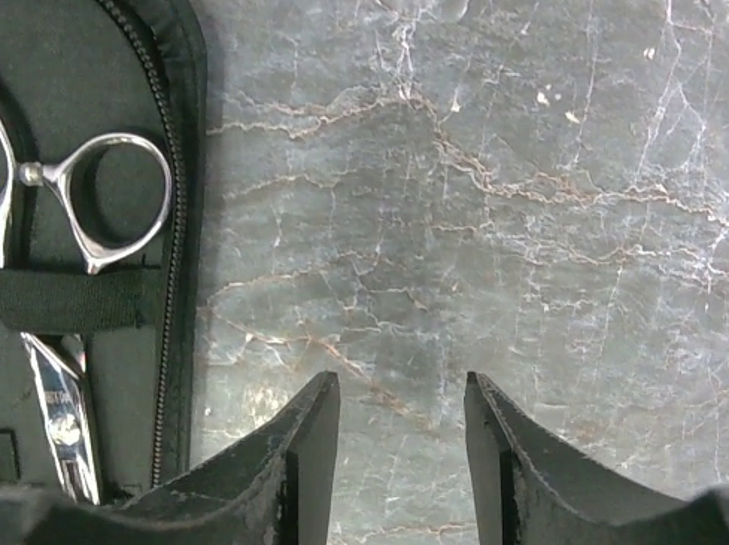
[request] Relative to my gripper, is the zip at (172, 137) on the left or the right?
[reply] Left.
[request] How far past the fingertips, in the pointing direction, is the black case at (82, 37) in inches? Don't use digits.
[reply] Two inches.
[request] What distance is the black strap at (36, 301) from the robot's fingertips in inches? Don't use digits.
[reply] Four inches.
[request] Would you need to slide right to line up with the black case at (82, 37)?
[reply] No.
